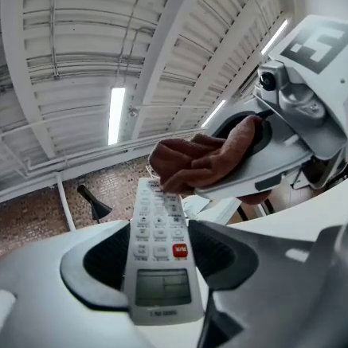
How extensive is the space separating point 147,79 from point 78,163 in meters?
2.398

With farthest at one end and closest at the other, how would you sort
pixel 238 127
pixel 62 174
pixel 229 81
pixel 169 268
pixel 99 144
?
pixel 229 81
pixel 99 144
pixel 62 174
pixel 238 127
pixel 169 268

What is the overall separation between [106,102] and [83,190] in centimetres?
206.3

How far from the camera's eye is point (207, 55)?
1921mm

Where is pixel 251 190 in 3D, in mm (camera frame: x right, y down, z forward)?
(60, 14, 88)

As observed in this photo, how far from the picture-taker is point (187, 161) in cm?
10.7

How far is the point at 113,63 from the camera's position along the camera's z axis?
1.230m

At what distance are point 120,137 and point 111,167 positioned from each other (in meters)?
0.826

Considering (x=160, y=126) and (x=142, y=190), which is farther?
(x=160, y=126)

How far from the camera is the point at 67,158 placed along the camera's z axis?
1.841 meters

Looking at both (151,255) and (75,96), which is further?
(75,96)

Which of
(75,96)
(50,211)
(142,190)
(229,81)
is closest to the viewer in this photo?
(142,190)

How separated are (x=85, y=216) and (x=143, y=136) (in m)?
2.628

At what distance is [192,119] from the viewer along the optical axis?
164.86 inches

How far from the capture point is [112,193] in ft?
8.172

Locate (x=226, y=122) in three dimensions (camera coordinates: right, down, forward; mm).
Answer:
(57, -54, 119)

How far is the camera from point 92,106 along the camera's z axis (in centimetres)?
166.4

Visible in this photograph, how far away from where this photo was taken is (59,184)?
185.5 centimetres

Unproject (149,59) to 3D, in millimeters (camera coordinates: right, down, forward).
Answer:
(-327, -1781, 1394)

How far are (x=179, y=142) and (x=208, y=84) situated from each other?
10.871 feet

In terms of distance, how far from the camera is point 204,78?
2.423 meters

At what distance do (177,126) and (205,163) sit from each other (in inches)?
151.29
